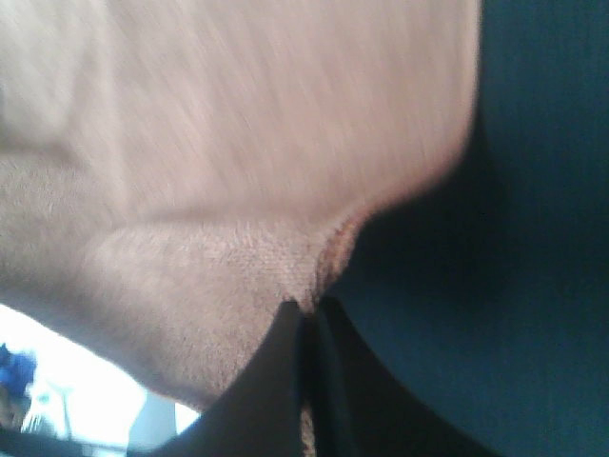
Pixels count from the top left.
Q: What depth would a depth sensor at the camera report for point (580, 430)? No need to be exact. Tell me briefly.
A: 0.15 metres from the camera.
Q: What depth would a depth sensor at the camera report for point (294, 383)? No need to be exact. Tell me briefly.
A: 0.08 metres from the camera.
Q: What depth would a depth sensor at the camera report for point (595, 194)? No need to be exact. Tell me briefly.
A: 0.13 metres from the camera.
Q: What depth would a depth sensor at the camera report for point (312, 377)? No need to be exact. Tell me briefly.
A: 0.11 metres from the camera.
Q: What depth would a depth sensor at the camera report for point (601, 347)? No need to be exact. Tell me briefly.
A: 0.14 metres from the camera.
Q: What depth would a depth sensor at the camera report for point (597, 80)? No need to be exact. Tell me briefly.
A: 0.12 metres from the camera.
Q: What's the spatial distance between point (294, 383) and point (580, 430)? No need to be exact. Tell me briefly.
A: roughly 0.12 metres
